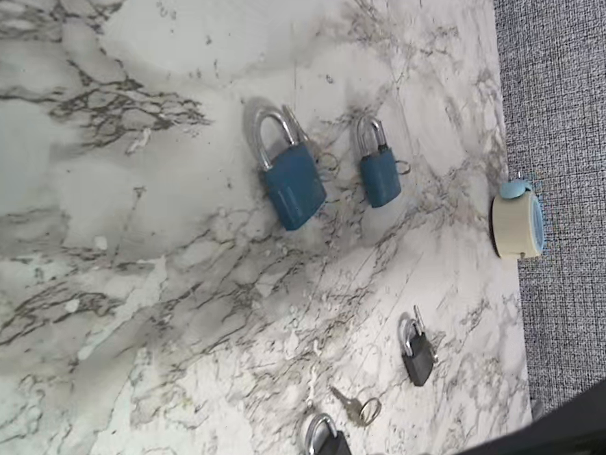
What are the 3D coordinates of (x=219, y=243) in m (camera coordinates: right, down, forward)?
(-0.038, 0.008, 0.240)

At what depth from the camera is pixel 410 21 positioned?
1.395 ft

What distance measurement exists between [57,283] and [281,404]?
13.0 cm

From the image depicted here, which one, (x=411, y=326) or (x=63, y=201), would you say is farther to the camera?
(x=411, y=326)

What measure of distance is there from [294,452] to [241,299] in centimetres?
9.1

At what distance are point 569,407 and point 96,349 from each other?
178 mm

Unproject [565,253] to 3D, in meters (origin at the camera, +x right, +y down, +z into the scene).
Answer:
(0.423, 0.039, 0.672)

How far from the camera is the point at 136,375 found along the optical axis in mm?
204

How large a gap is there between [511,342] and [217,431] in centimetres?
50.2

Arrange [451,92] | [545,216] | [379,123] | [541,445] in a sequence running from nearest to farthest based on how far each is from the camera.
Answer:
[541,445] → [379,123] → [451,92] → [545,216]

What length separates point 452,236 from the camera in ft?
1.533

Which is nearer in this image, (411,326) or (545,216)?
(411,326)

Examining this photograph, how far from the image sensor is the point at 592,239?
64.5cm

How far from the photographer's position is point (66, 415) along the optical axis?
0.606 feet

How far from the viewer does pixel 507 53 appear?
0.706 m

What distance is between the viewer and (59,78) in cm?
19.1

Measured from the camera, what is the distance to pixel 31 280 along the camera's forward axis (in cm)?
18.0

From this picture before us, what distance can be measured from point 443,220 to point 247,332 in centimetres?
27.0

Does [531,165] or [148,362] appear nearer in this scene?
[148,362]

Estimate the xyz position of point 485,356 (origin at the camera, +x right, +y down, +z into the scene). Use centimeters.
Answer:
(22.1, 14.5, 52.0)

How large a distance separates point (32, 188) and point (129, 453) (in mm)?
101

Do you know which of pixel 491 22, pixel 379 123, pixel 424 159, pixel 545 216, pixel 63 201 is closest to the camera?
pixel 63 201

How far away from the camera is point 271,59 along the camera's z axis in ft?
0.905
